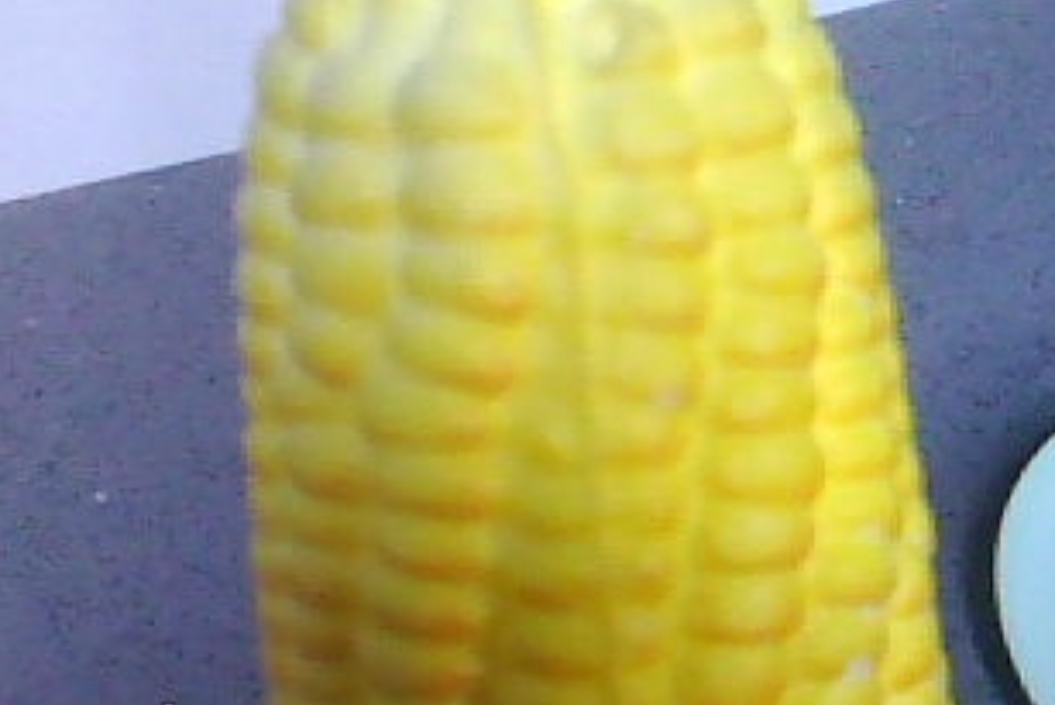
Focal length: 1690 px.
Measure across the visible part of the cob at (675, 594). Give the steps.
Actual size ≈ 4.0 cm
Endpoints: (266, 638), (929, 567)
Apparent size = √((929 − 266)² + (638 − 567)²) = 667 px
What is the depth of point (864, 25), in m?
0.674
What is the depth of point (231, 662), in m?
0.491
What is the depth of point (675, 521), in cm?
9.2
